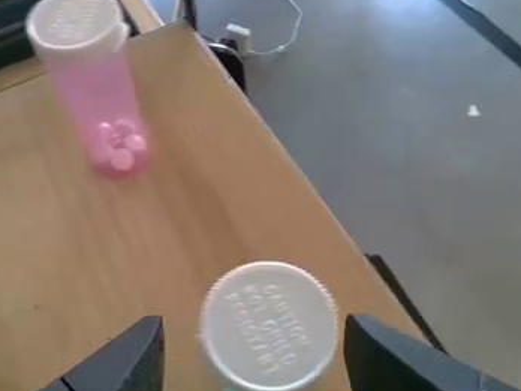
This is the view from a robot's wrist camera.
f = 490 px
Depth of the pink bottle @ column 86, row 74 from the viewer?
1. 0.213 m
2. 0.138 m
2.
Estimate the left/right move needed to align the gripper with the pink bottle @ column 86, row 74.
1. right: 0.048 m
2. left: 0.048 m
2.
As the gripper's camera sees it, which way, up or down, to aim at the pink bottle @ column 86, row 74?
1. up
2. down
1.
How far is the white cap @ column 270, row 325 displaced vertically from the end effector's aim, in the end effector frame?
up: 0.011 m
